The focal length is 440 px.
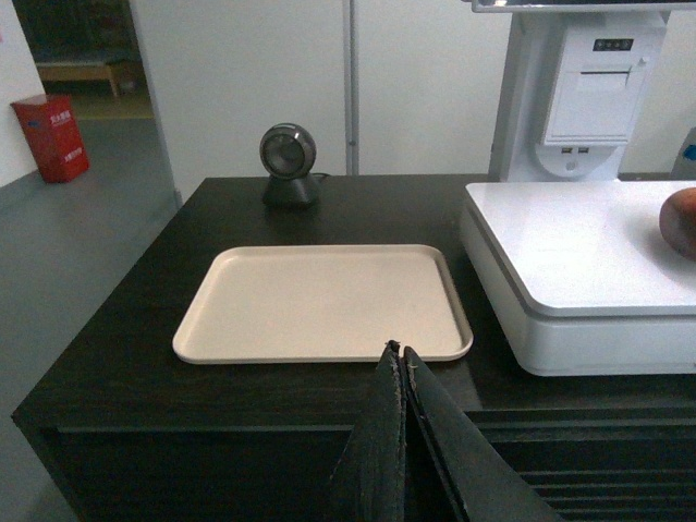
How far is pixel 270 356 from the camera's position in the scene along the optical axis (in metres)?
0.416

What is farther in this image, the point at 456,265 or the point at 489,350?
the point at 456,265

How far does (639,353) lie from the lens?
0.362 m

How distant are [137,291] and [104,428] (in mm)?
190

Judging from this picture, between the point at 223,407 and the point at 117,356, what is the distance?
139 mm

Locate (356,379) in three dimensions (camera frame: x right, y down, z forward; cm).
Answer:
(0.8, 11.0, 40.2)

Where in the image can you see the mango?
(681,221)

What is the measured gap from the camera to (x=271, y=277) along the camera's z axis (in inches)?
21.97

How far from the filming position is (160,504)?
0.432 m

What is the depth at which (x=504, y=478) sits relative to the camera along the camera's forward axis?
63 mm

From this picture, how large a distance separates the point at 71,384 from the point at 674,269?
564 millimetres

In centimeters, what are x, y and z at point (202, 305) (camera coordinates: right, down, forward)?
(-16.6, 5.1, 50.1)

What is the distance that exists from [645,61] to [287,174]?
0.517m

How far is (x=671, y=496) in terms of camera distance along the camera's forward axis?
16.50 inches

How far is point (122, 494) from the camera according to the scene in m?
0.429

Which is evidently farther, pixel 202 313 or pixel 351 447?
pixel 202 313

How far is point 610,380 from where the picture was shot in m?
0.388

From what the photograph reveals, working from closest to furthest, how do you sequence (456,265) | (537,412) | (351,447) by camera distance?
1. (351,447)
2. (537,412)
3. (456,265)
